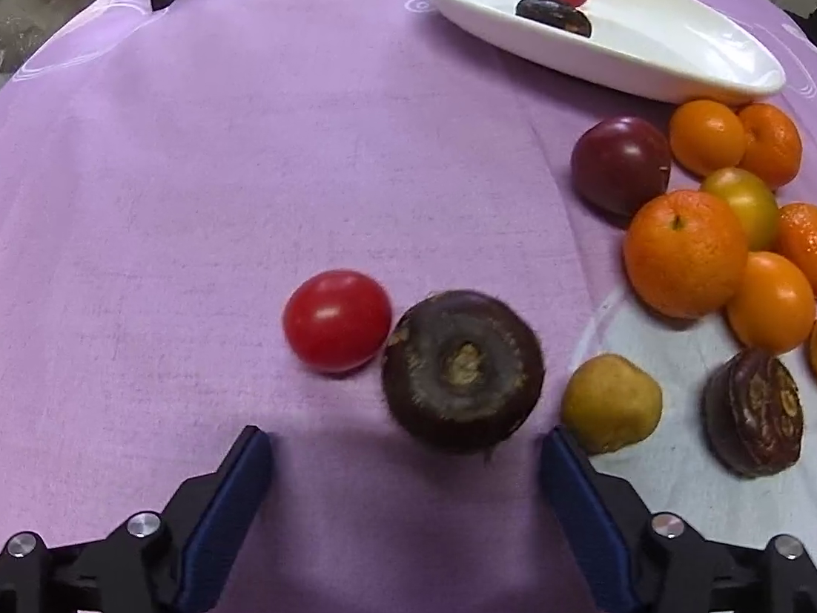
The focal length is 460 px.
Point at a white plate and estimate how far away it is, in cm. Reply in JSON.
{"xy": [656, 42], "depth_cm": 24.6}
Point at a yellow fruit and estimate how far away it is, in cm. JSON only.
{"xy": [611, 407], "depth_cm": 10.4}
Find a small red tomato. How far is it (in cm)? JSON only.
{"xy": [339, 314], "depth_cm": 11.5}
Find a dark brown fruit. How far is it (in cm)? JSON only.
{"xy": [462, 364], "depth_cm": 11.3}
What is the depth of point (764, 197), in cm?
13.2
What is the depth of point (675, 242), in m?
0.119
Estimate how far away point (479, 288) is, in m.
0.146
